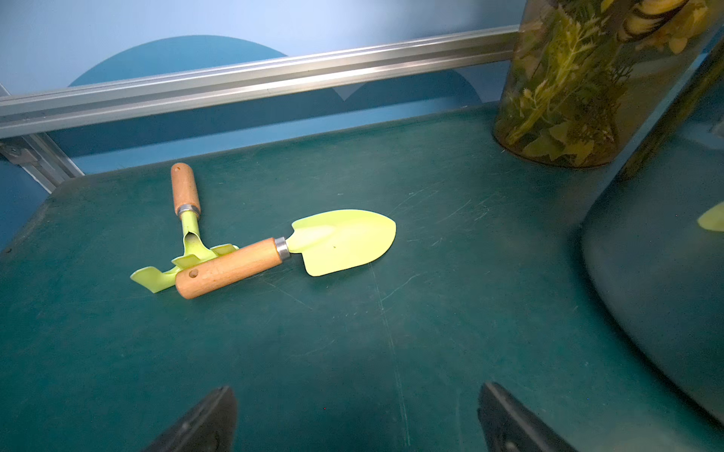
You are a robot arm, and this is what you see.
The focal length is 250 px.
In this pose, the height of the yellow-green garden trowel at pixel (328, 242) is twenty-nine millimetres.
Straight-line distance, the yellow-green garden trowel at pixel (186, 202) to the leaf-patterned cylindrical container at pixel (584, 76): three hundred ninety-seven millimetres.
